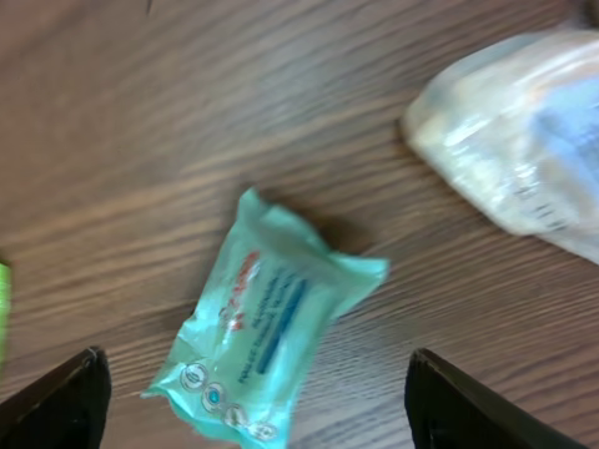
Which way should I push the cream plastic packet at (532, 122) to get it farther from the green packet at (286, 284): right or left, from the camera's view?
right

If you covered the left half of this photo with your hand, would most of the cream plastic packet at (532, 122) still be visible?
yes

